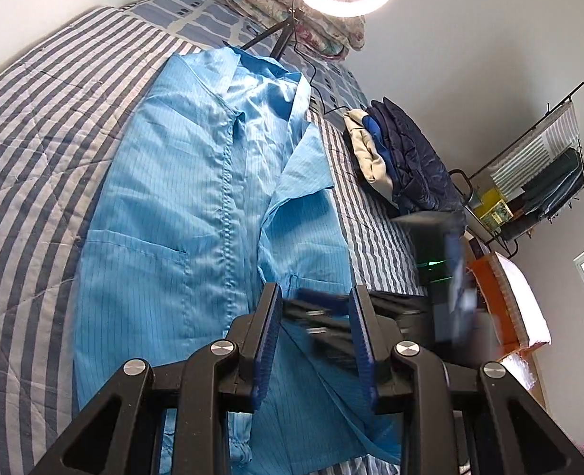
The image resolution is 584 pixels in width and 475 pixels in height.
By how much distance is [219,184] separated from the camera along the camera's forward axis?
1.118ft

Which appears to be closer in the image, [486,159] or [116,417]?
[116,417]

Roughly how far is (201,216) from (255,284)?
9.1 centimetres

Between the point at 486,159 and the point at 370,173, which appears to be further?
the point at 486,159

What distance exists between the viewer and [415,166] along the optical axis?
58.2 cm

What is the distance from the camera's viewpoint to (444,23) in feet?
4.264

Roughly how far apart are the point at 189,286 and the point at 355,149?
0.502 m

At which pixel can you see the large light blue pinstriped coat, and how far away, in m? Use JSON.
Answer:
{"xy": [180, 213], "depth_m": 0.281}

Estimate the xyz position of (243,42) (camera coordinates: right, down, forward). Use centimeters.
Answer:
(-15.7, -57.5, 72.8)

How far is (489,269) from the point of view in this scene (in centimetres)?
164.1

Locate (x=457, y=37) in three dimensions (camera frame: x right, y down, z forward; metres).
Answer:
(1.066, -1.303, 1.365)

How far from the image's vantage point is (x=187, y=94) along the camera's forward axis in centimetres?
36.6

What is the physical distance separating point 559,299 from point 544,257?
529mm

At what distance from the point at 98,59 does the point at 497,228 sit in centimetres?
305.5

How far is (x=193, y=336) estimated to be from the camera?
0.233 metres

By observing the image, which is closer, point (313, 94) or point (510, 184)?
point (313, 94)

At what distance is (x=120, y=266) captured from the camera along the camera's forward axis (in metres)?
0.211

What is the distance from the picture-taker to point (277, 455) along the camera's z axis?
20.8 cm
